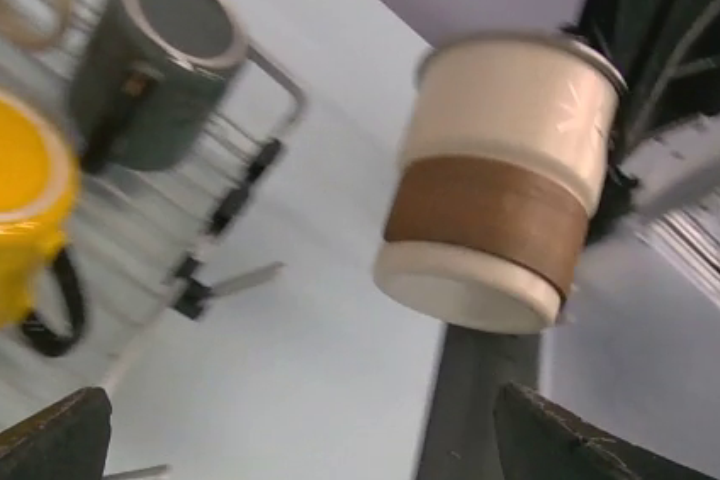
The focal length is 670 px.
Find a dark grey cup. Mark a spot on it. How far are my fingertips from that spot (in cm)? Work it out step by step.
Where the fingertips would meet: at (299, 404), depth: about 14.9 cm
Dark grey cup: at (168, 48), depth: about 34.6 cm
Ahead = object depth - fingertip depth = 34.6 - 14.9 = 19.7 cm
Right of the fingertips: about -7.1 cm
Down from the fingertips: about -16.3 cm
Distance = sqrt(ahead^2 + right^2 + down^2) = sqrt(19.7^2 + (-7.1)^2 + (-16.3)^2) = 26.5 cm
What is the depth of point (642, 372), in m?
0.760
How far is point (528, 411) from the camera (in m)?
0.123
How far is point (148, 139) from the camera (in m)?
0.387
